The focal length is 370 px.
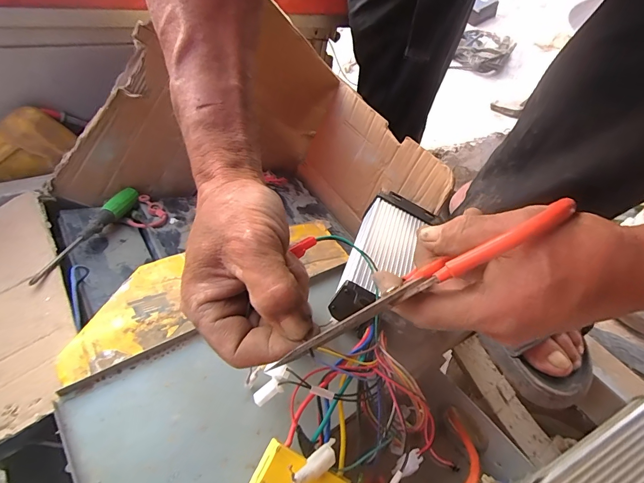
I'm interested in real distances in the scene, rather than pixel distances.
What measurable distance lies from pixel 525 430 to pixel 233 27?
1.972ft

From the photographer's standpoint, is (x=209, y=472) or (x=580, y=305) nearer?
(x=580, y=305)

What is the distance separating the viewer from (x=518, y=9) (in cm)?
129.5

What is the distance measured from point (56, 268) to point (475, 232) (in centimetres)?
36.9

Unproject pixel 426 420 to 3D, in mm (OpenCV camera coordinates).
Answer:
(84, 145, 296)

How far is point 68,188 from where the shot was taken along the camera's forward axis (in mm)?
423

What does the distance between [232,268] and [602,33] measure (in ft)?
0.911

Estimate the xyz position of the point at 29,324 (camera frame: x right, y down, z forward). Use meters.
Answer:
(-0.248, 0.070, 0.310)

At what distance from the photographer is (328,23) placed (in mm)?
601

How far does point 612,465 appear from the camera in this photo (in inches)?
12.23

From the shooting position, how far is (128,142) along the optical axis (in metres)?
0.439

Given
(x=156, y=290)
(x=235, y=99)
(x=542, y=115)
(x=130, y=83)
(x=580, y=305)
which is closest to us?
(x=580, y=305)

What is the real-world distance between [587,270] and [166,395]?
0.293 m

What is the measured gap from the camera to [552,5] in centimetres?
127.4

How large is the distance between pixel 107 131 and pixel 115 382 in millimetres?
281

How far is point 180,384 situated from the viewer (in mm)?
290

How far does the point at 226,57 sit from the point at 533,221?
0.227 m

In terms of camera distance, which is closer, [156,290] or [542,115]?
[542,115]

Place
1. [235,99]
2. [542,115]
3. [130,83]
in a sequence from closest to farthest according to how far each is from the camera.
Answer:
[235,99]
[542,115]
[130,83]

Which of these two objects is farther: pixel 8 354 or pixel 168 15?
pixel 8 354

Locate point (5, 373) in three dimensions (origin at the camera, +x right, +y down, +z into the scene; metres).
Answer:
(-0.251, 0.104, 0.290)

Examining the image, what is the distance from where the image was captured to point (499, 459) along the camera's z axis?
348 millimetres

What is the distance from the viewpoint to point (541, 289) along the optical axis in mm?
194
